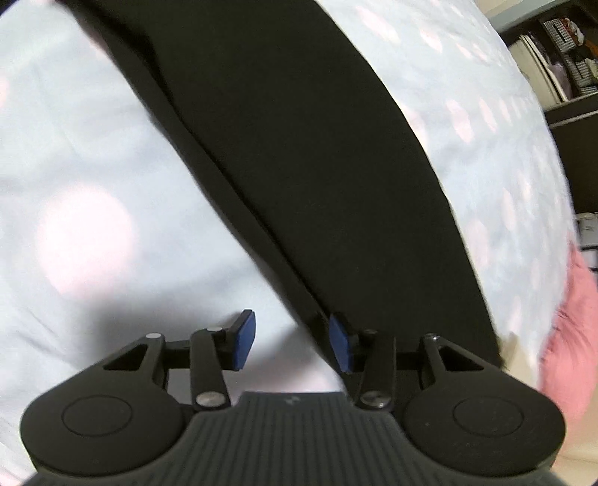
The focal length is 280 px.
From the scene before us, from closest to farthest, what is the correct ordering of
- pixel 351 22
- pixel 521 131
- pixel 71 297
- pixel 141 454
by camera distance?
pixel 141 454
pixel 71 297
pixel 351 22
pixel 521 131

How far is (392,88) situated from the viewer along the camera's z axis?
0.246m

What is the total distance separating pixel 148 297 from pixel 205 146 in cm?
10.1

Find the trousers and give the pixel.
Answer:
(299, 149)

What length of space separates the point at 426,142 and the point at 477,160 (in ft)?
0.370

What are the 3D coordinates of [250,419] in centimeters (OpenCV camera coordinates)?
(-1.0, 3.4, 5.0)

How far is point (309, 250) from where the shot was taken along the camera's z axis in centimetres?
17.6

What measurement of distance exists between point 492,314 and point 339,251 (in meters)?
0.266

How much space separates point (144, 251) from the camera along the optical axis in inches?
5.95

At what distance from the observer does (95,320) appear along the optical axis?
0.135 metres

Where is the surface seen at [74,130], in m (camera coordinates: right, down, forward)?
(-0.152, -0.083, 0.131)

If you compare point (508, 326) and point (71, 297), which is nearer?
point (71, 297)

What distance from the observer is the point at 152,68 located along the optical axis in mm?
150

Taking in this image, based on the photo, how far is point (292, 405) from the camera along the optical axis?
2.18 inches

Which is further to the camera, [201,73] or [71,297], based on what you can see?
[201,73]

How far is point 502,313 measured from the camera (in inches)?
12.20

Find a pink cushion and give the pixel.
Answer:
[572, 321]

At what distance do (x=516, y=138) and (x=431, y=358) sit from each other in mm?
565

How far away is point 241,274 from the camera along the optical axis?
0.572 feet
